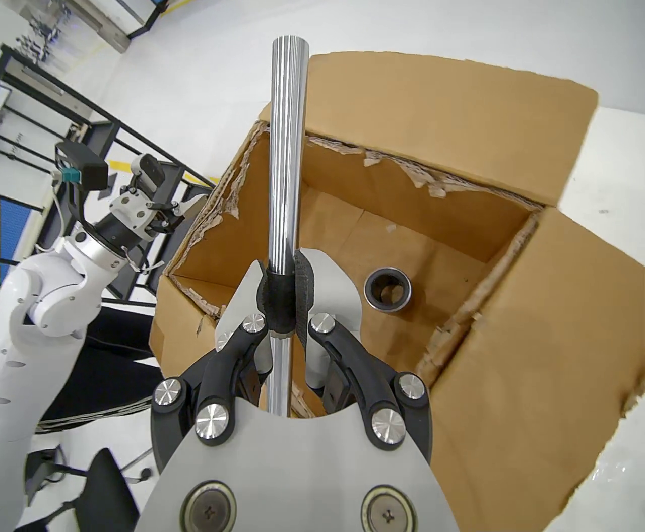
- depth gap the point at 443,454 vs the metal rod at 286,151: 2.2 inches.
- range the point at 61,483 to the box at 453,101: 121.4 inches.
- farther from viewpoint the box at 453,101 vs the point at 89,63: The point at 89,63.
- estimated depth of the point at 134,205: 13.3 inches.
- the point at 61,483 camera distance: 63.5 inches.
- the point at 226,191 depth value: 12.0 inches.
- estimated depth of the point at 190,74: 82.2 inches.
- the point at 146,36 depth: 113.1 inches.
